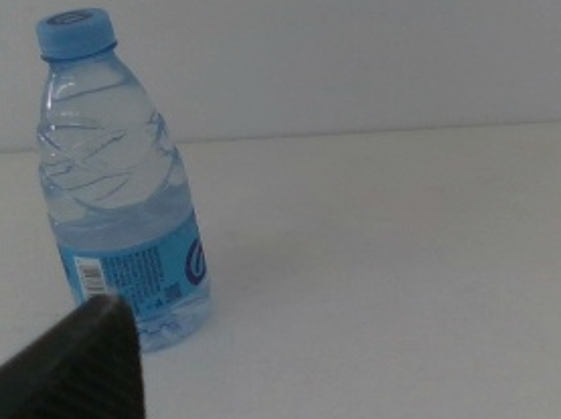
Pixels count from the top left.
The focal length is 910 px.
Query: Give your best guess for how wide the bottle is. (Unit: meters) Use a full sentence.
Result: Width-wise, the bottle comes in at 0.062 m.
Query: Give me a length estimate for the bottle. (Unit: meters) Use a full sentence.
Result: From one end to the other, the bottle is roughly 0.163 m.
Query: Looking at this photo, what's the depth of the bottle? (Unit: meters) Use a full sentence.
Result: The distance between the lens and the bottle is 0.409 m.
